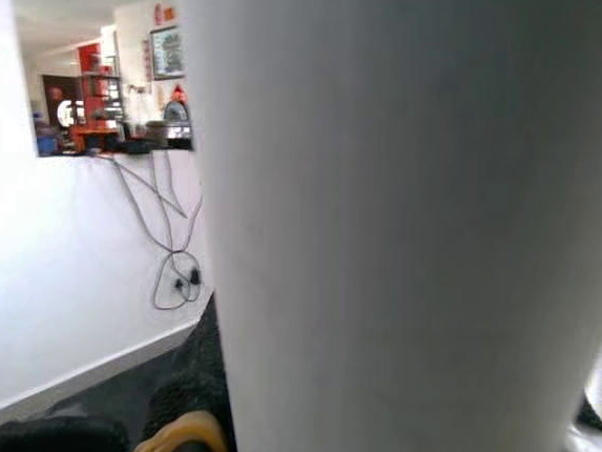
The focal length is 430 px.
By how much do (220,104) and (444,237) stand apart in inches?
1.24

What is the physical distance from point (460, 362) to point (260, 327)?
0.03 m

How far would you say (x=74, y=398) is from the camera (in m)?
0.41

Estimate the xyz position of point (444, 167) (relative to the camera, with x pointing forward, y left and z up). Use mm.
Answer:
(47, -16, 6)

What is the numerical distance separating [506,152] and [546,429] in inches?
1.62

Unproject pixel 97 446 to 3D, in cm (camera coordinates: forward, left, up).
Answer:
(19.0, 9.1, -9.8)

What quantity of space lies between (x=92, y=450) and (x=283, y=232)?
19.1cm

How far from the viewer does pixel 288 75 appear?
0.05 meters

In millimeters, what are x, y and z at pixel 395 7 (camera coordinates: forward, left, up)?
(45, -10, 23)

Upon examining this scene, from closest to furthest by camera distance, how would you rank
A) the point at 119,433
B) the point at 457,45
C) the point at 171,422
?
the point at 457,45, the point at 171,422, the point at 119,433

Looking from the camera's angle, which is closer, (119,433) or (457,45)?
(457,45)

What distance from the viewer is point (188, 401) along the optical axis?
0.07 m

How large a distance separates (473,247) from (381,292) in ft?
0.04

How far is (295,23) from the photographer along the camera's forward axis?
0.155 ft

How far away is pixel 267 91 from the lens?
1.97 inches

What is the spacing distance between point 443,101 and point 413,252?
0.02 meters

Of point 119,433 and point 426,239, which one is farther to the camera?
point 119,433

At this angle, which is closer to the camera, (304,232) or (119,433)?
(304,232)

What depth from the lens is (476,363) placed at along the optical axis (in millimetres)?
53

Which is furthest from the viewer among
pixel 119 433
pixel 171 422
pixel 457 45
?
pixel 119 433

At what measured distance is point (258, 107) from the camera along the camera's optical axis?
0.167ft

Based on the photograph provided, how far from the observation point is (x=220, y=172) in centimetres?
5.6

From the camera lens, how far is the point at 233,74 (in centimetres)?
5.1
